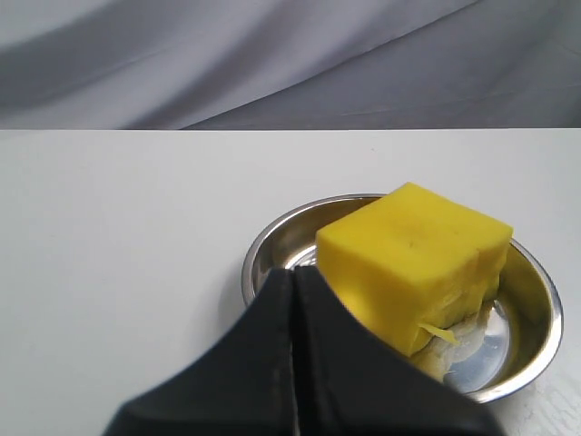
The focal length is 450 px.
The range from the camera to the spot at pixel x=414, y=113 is 1071 mm.
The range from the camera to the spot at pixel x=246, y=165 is 546 mm.
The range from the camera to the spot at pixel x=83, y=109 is 952 mm.
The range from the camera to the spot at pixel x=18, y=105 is 915 mm.
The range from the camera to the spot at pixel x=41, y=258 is 411 mm.
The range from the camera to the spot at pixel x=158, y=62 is 927 mm.
